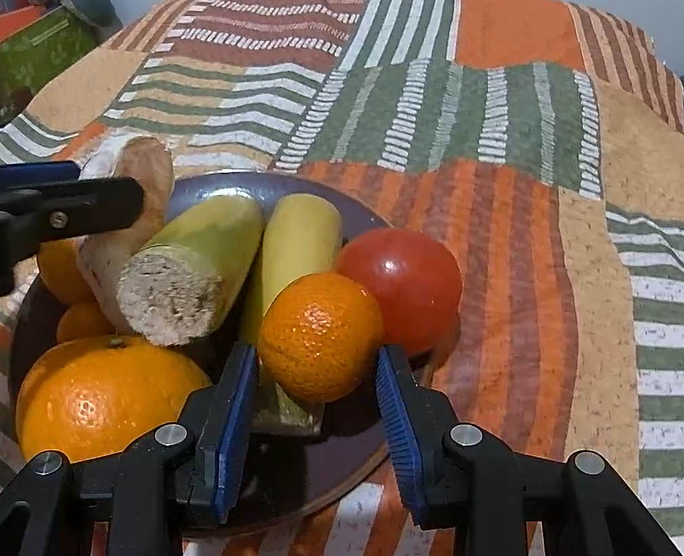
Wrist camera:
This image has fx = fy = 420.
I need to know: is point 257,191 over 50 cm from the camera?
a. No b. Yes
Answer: a
